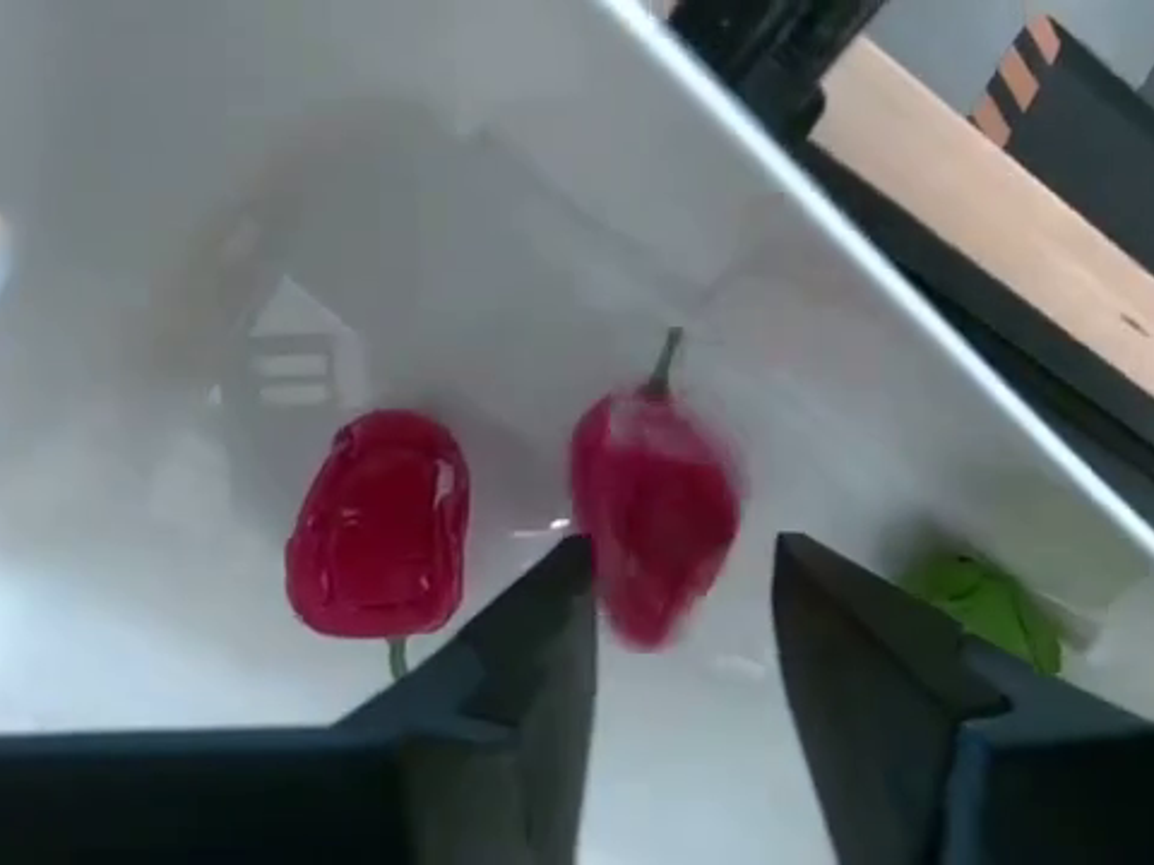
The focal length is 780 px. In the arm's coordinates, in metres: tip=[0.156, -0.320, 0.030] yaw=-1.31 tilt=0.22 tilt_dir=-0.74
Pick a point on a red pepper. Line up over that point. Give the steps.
Red pepper: at (657, 515)
Going straight down, the gripper lands at: (688, 549)
Error right in the image ≈ -0.005 m
Error up in the image ≈ 0.005 m
Image right, in the arm's axes = (cos(yaw), sin(yaw)) = (cos(-1.31), sin(-1.31)) = (0.258, -0.966)
Image up, in the arm's axes = (-sin(yaw), cos(yaw)) = (0.966, 0.258)
Move = error right × image right + error up × image up = -0.005 × (0.258, -0.966) + 0.005 × (0.966, 0.258) = (0.004, 0.006) m
Goal = tip + move = (0.156, -0.320) + (0.004, 0.006) = (0.160, -0.314) m
Distance to move = √(0.004² + 0.006²) = 0.007 m
Already lined up (within 0.02 m)? 0.007 < 0.02, so yes
